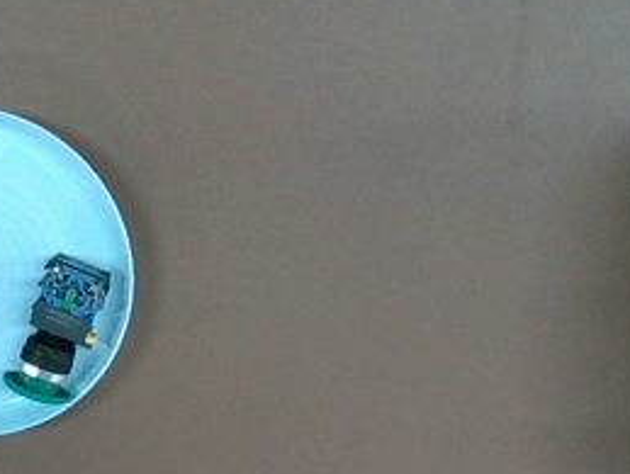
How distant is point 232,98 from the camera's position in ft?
1.688

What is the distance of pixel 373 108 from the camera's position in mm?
523

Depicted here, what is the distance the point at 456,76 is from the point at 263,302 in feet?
0.524

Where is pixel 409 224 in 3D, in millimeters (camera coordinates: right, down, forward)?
(51, -6, 534)

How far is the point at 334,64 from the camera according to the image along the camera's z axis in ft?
1.699

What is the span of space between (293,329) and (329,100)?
127 millimetres

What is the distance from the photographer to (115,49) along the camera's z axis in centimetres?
50.5

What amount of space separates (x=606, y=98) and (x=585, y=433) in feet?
0.625

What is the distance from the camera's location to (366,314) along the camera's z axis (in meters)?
0.538

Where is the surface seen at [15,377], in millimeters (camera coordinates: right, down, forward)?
(-165, 77, 502)

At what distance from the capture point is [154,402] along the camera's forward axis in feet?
1.747

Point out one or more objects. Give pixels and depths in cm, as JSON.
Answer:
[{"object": "blue-green switch", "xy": [59, 326], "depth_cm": 49.2}]

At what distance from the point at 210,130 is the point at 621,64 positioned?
222 mm

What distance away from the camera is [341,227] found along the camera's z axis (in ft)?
1.740

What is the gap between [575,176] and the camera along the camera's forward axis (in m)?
0.540
